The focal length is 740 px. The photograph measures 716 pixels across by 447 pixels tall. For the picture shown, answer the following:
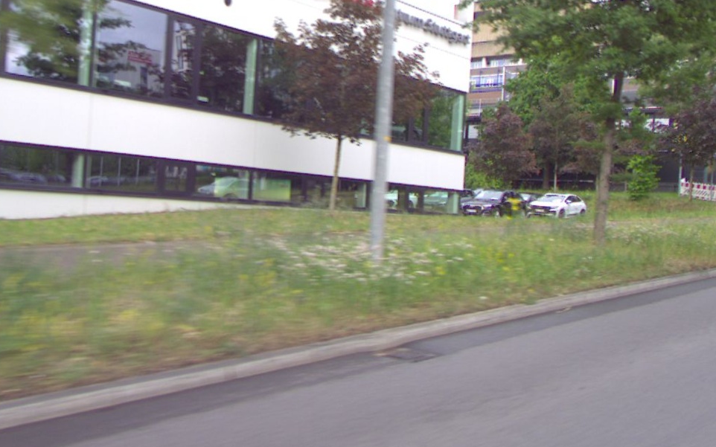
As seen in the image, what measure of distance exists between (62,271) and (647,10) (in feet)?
37.0

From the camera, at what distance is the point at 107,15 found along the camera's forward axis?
20.3 ft

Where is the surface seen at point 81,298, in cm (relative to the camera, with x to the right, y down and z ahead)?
(-263, 71, 676)

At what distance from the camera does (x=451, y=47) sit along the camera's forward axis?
3116 centimetres

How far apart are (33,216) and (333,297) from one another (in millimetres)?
11421

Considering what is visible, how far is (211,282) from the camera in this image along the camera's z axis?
7.91 metres

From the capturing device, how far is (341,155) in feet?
69.3

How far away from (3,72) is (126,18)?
12125 mm

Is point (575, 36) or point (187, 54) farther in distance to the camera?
point (187, 54)

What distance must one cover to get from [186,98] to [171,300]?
18.5 metres

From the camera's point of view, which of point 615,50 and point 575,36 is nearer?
point 615,50

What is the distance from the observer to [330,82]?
1978 cm

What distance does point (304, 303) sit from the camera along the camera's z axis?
26.2ft

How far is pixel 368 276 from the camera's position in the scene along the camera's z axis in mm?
9478

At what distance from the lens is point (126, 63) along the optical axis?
3022cm

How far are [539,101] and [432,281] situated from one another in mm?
48319

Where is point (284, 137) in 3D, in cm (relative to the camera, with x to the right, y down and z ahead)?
(-237, -264, 2377)

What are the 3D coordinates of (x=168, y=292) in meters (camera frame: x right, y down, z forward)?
(-1.88, 0.68, 7.21)

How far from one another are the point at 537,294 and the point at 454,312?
7.03 ft

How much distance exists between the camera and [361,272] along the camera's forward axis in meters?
9.22

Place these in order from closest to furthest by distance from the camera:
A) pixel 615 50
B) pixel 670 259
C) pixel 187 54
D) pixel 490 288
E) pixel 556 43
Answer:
pixel 490 288, pixel 615 50, pixel 670 259, pixel 556 43, pixel 187 54

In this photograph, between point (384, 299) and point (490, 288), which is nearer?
point (384, 299)

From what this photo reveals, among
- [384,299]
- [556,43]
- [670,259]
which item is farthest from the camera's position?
[556,43]
